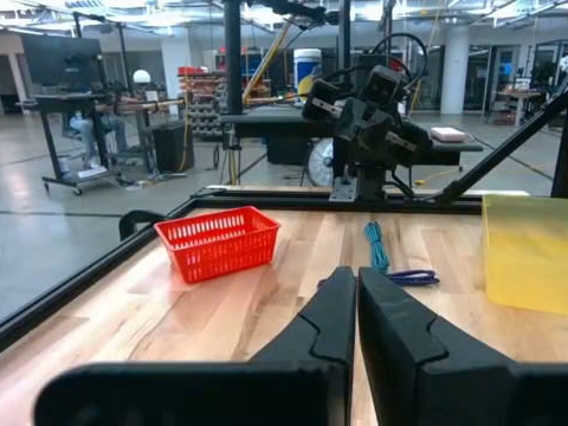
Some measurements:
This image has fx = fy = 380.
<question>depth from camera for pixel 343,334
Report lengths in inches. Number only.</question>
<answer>2.6</answer>
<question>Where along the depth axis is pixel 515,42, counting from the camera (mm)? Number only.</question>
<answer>3801</answer>
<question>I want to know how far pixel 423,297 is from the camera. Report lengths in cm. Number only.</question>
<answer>44.3</answer>
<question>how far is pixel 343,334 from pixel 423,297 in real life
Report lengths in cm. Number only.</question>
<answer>41.7</answer>
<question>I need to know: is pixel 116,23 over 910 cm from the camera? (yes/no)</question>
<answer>No.</answer>
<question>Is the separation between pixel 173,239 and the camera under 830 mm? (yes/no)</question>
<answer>Yes.</answer>
